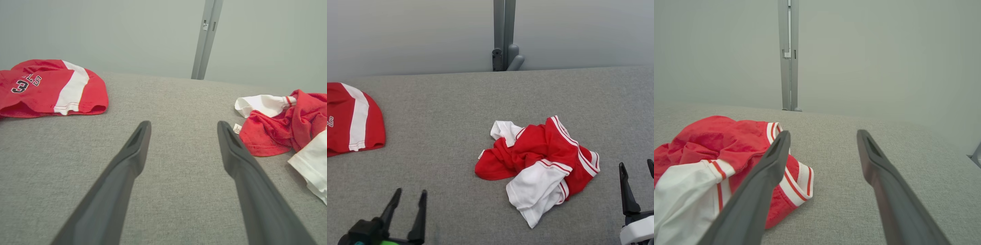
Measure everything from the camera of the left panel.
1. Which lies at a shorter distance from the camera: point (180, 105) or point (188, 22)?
point (180, 105)
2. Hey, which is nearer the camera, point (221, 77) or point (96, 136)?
point (96, 136)
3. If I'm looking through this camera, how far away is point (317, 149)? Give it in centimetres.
20.1 cm
